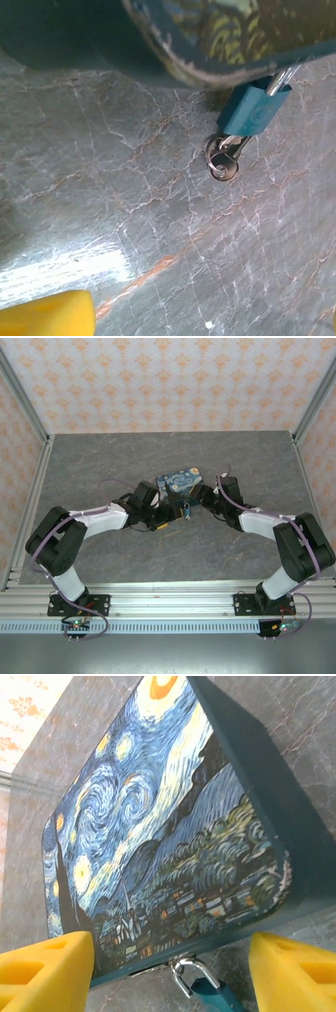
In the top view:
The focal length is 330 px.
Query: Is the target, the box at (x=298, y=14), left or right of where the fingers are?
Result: Right.
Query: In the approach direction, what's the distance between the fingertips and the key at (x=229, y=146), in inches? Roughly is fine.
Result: 3 inches.
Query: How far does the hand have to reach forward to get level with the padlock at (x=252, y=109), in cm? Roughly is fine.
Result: 6 centimetres.
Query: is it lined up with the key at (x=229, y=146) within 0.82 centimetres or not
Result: No.
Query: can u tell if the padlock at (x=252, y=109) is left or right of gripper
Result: Right.
